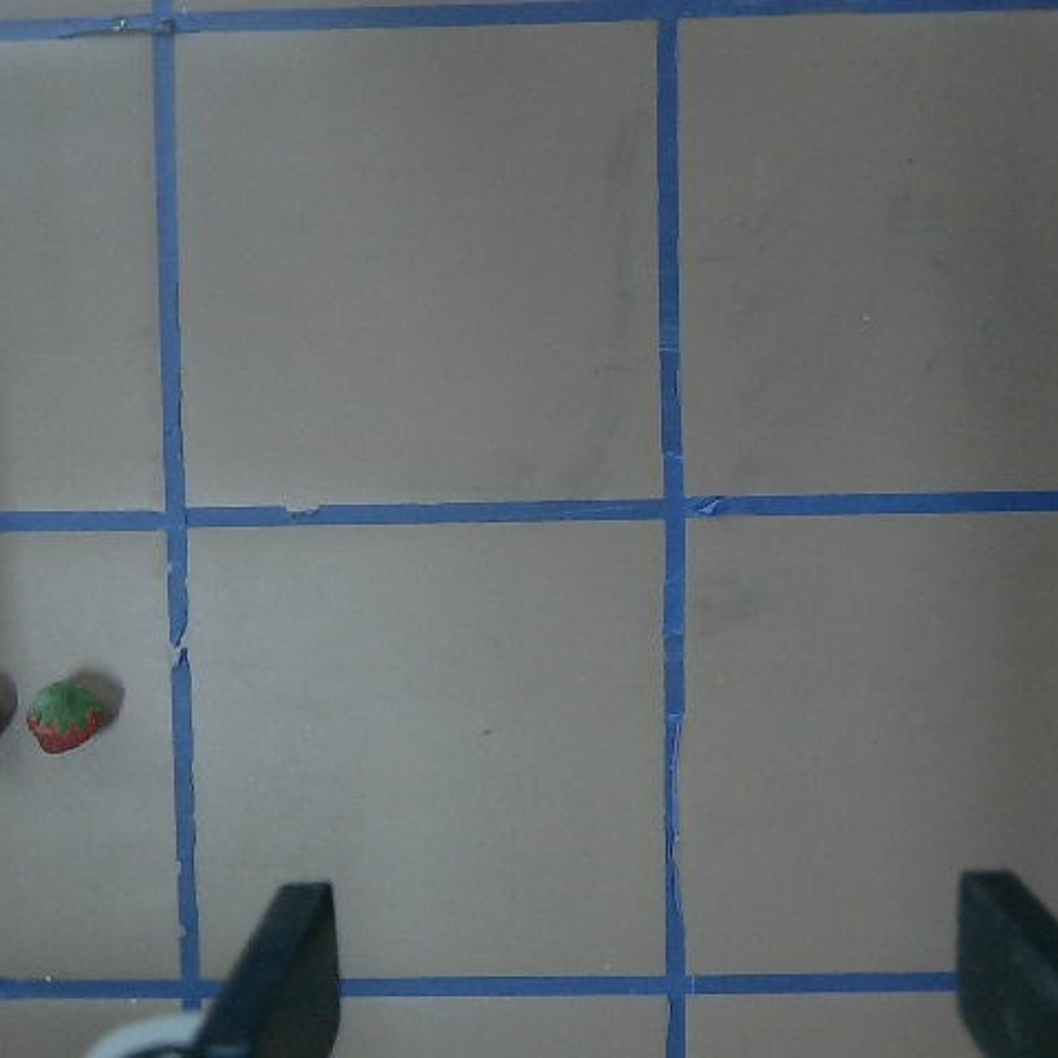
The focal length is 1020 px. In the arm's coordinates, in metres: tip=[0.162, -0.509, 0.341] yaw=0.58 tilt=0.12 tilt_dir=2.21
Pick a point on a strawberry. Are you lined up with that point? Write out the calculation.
Strawberry: at (67, 715)
Going straight down, the gripper lands at: (602, 657)
Gap right in the picture ≈ -0.253 m
Gap up in the picture ≈ -0.019 m
Picture right, in the arm's axes = (cos(yaw), sin(yaw)) = (cos(0.58), sin(0.58)) = (0.836, 0.548)
Picture up, in the arm's axes = (-sin(yaw), cos(yaw)) = (-0.548, 0.836)
Move = gap right × picture right + gap up × picture up = -0.253 × (0.836, 0.548) + (-0.019) × (-0.548, 0.836) = (-0.201, -0.155) m
Target = tip + move = (0.162, -0.509) + (-0.201, -0.155) = (-0.039, -0.664) m
Distance to move = √((-0.201)² + (-0.155)²) = 0.254 m
Lined up (within 0.02 m)? 0.254 ≥ 0.02, so no
